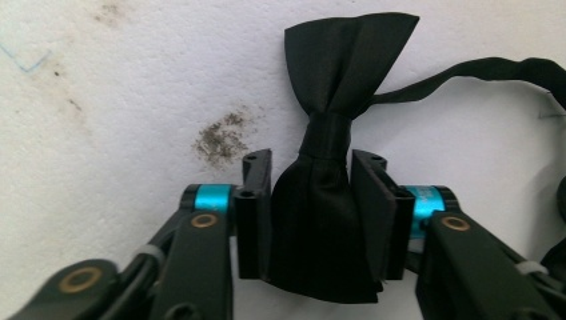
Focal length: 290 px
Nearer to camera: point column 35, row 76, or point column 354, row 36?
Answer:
point column 354, row 36
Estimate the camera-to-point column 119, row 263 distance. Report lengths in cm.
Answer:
around 11.3 cm
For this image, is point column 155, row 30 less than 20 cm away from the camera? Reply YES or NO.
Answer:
YES
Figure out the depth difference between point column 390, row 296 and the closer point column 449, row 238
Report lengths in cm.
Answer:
around 4.5 cm
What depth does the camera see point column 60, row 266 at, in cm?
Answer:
around 11.4 cm
